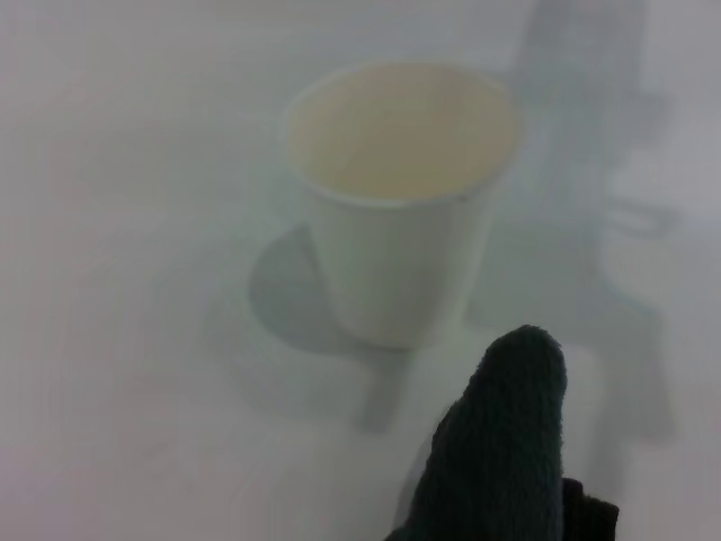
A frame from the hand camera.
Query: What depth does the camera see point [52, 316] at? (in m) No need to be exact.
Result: About 0.26 m
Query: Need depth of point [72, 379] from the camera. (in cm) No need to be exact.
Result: About 24 cm
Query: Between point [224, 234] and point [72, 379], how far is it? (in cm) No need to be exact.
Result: About 8 cm
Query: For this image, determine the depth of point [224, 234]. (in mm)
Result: About 289 mm
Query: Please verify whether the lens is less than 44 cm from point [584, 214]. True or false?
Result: True
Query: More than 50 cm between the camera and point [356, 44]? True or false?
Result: False
